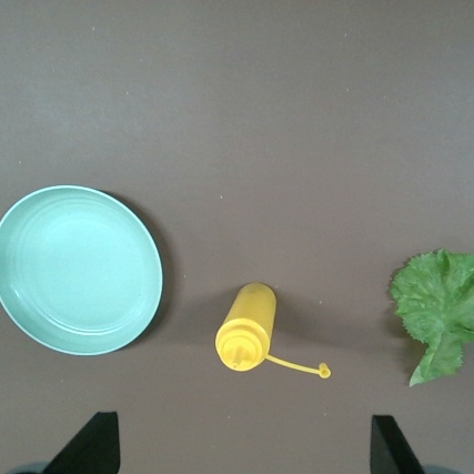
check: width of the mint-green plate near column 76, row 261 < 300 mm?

Yes

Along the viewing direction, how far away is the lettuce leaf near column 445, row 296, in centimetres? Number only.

48.8

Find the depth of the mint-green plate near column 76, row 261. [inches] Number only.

19.8

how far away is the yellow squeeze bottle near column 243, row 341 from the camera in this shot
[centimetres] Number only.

36.1

